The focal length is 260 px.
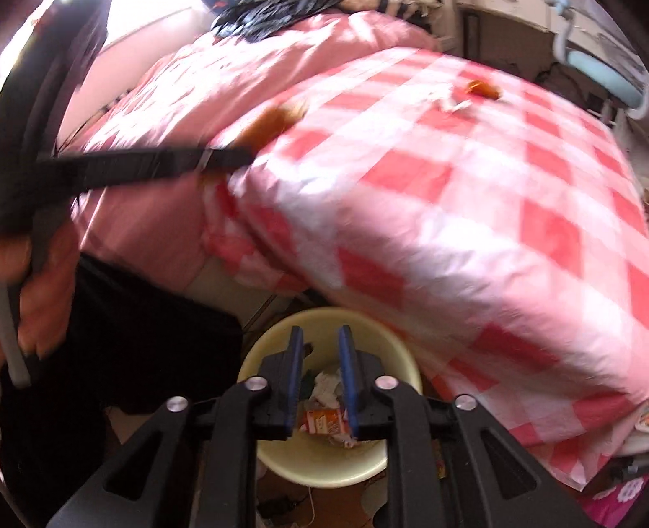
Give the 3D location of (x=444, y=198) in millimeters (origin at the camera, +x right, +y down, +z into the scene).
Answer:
(77, -42, 149)

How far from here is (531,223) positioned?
0.127 meters

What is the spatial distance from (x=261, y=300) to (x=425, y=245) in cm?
38.7

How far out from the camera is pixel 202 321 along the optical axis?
0.344m

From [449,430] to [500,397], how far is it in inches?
7.81

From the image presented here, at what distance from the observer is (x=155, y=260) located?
275 millimetres

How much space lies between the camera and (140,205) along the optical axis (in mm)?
237

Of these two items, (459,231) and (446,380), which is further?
(446,380)

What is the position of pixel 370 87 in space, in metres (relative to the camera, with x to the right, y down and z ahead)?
(0.060, -0.230, 0.276)

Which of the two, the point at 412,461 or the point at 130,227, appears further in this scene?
the point at 130,227

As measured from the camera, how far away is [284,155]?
202 mm

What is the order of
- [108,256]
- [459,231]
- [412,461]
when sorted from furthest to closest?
[108,256] → [459,231] → [412,461]

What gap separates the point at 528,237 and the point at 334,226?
0.419ft

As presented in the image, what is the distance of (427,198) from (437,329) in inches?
3.53

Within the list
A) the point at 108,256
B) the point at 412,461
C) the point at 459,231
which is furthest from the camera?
the point at 108,256

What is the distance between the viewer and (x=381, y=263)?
0.512 feet

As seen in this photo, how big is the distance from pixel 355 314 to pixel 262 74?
369mm

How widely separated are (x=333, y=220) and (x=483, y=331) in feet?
0.385

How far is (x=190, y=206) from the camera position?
0.929 feet

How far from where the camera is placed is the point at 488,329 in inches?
4.84

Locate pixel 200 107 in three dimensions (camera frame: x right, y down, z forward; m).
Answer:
(-0.165, -0.210, 0.270)

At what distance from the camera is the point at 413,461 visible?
0.144 feet

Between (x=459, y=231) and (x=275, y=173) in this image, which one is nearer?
(x=459, y=231)
